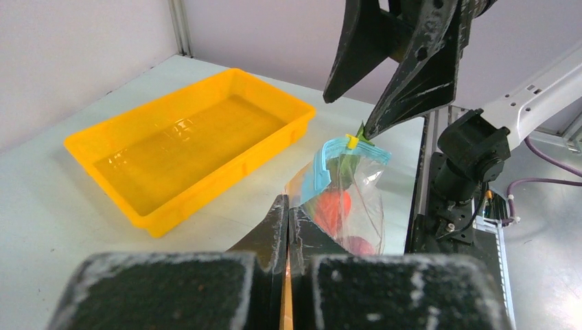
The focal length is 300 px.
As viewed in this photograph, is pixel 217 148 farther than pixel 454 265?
Yes

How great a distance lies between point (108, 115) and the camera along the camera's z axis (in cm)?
63.7

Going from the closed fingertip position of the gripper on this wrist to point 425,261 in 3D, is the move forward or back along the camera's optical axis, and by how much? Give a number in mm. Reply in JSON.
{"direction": "back", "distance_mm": 115}

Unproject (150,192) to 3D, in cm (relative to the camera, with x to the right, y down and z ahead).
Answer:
(-23.4, 4.5, 48.3)

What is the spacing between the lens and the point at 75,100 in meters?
0.639

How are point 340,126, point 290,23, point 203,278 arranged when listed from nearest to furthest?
1. point 203,278
2. point 340,126
3. point 290,23

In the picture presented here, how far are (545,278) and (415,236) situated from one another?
17.9 cm

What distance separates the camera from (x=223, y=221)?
45.4cm

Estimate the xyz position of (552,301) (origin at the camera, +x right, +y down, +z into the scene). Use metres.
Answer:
(0.343, 0.180, 0.388)

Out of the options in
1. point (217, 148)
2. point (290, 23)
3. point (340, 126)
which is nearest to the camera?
point (217, 148)

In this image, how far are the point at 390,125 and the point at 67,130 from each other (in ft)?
2.092

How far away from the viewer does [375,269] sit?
33 mm

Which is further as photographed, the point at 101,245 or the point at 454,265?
the point at 101,245

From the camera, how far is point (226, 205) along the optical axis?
0.477 m

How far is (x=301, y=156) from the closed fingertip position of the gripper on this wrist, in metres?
0.421

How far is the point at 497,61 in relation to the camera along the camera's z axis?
0.626 metres

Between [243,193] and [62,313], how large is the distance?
0.470 m

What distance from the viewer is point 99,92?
68.6 cm

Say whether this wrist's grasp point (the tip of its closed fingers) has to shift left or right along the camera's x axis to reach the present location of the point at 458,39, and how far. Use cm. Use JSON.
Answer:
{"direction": "right", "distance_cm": 11.2}

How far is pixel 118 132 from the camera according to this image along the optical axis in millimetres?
538

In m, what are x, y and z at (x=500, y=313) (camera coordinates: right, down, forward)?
(0.022, 0.015, 0.031)

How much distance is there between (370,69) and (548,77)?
0.900ft

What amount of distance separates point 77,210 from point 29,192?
0.099 metres

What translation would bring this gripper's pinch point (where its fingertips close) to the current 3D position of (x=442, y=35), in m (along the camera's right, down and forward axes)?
(0.098, -0.103, 0.040)

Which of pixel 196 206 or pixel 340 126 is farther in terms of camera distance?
pixel 340 126

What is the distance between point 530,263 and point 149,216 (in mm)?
538

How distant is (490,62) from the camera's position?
24.98 inches
